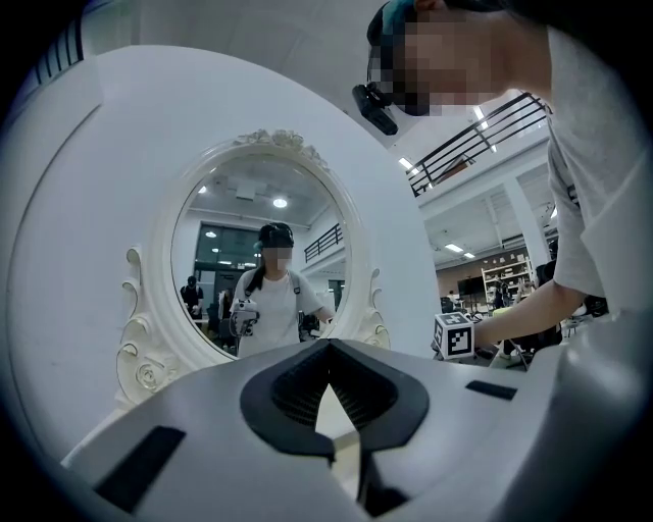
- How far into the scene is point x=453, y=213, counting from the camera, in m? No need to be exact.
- I'd say 2.46m.
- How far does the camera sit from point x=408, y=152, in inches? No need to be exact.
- Somewhere near 144in.
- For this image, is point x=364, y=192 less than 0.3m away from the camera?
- no
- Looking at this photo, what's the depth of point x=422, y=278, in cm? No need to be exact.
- The depth is 64cm.
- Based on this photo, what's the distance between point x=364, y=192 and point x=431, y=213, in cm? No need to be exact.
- ~283cm
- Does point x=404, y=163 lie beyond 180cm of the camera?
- yes
